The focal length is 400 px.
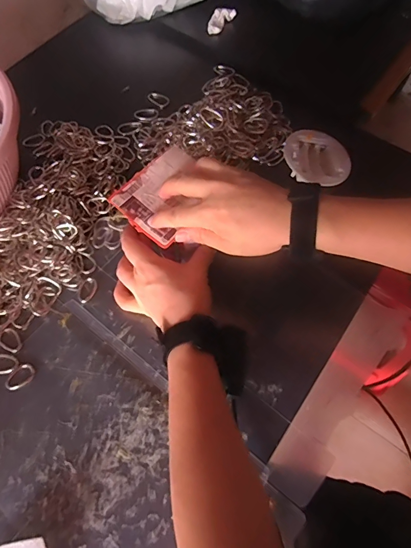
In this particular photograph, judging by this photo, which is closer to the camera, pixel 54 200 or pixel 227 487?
pixel 227 487

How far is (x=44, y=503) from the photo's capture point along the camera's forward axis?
35.1cm

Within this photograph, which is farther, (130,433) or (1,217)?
(1,217)

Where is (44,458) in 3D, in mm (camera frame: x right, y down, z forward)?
(-150, 172, 369)

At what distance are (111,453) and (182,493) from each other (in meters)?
0.132

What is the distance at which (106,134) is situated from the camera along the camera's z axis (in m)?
0.539

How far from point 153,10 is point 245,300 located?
19.14 inches

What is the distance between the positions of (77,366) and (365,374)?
0.878 m

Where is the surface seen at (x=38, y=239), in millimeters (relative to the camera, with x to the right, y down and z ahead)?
(-184, -38, 436)

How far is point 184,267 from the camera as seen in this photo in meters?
0.381

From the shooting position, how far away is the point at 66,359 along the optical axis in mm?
407

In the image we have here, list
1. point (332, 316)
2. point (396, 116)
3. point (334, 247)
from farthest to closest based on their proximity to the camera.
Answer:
point (396, 116), point (332, 316), point (334, 247)

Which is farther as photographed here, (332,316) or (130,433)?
(332,316)

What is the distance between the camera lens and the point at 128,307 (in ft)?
1.365

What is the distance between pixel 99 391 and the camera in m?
0.393

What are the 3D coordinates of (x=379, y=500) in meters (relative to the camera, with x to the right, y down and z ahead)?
(0.223, 0.291, 0.508)

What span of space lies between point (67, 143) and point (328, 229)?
1.191ft

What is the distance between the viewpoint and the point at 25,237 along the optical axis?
1.433 feet

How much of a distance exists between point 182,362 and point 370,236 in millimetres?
181

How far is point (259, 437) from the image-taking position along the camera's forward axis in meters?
0.380

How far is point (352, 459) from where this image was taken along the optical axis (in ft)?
3.435

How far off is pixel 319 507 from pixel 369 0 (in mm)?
740

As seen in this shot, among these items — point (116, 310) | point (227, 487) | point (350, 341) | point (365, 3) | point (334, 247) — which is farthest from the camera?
point (350, 341)
